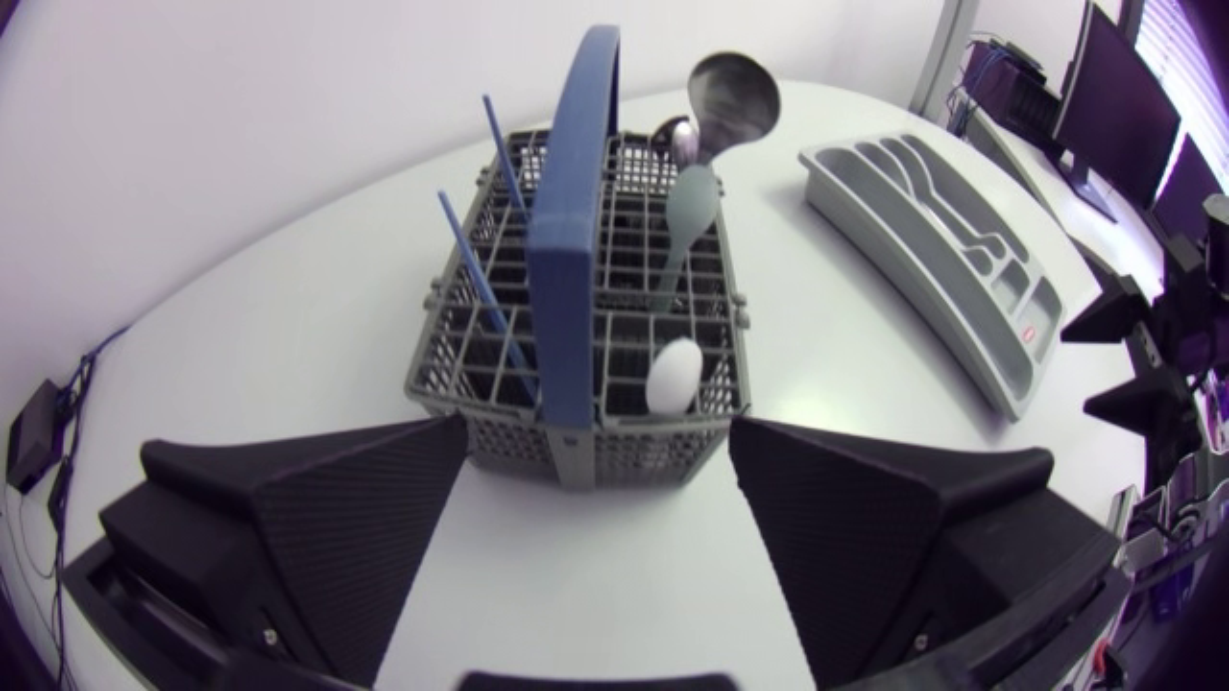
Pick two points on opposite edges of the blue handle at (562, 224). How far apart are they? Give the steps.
Actual size ~ 1.6 cm
Endpoints: (530, 222), (595, 227)
Size in the image = sqrt((595 - 530)**2 + (227 - 222)**2) = 65 px
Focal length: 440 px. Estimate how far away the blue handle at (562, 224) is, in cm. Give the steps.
Depth = focal length * actual size / size in the image = 440 * 1.6 / 65 = 10.8 cm
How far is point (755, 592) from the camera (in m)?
0.22
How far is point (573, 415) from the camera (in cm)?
15.4
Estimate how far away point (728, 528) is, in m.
0.24
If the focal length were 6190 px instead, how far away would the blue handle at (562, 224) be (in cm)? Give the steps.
Depth = focal length * actual size / size in the image = 6190 * 1.6 / 65 = 152.4 cm
